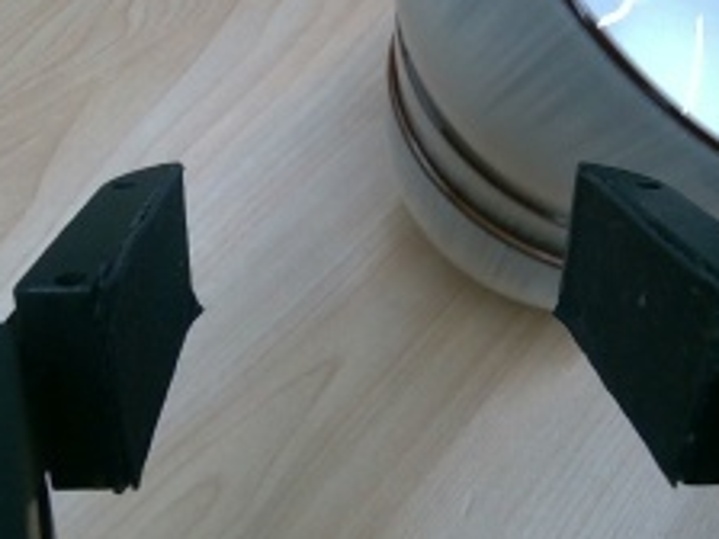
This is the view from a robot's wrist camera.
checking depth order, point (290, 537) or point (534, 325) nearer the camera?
point (290, 537)
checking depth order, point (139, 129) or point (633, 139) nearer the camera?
point (633, 139)
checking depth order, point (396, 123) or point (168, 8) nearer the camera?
point (396, 123)
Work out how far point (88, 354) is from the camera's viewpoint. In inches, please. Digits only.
3.0
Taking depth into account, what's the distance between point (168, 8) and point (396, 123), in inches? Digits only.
5.6
